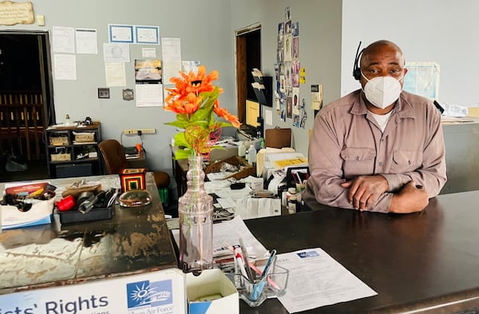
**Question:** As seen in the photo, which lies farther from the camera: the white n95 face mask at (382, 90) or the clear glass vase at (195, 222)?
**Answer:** the white n95 face mask

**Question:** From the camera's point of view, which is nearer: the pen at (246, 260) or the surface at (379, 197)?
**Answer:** the pen at (246, 260)

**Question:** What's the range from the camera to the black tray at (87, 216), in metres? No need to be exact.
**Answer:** 1.6 metres

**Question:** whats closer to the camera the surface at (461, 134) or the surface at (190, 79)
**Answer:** the surface at (190, 79)

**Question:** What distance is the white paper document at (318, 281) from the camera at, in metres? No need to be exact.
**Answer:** 1.5 metres

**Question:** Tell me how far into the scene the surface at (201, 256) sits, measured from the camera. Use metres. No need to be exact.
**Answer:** 1.5 metres

